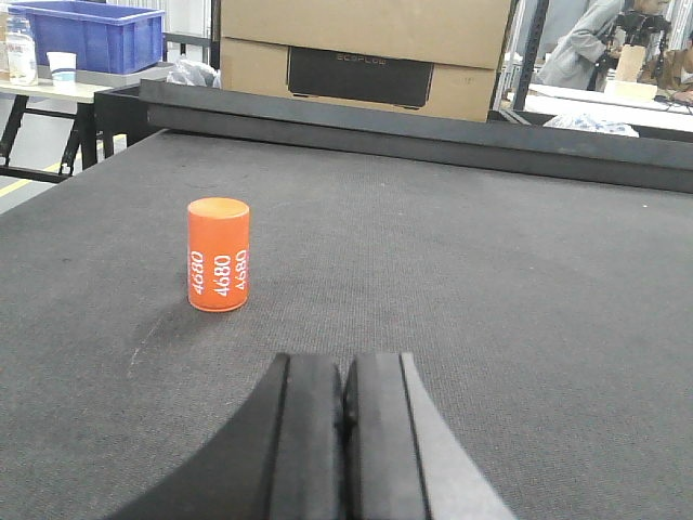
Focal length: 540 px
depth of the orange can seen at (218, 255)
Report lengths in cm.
39.8cm

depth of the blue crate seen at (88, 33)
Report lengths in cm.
150.4cm

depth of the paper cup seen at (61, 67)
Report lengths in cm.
145.5cm

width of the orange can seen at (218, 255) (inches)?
1.8in

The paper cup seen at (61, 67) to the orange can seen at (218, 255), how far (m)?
1.325m

